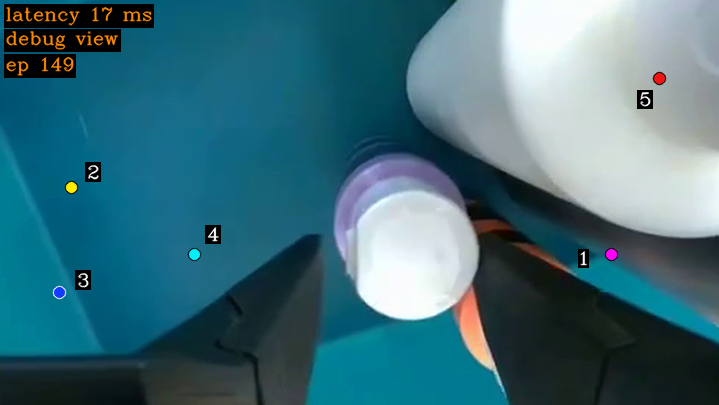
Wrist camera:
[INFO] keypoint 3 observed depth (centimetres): 19.9
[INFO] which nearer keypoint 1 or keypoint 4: keypoint 1
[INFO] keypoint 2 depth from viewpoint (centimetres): 19.5
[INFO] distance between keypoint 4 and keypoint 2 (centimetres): 5.7
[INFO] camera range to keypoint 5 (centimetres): 4.6
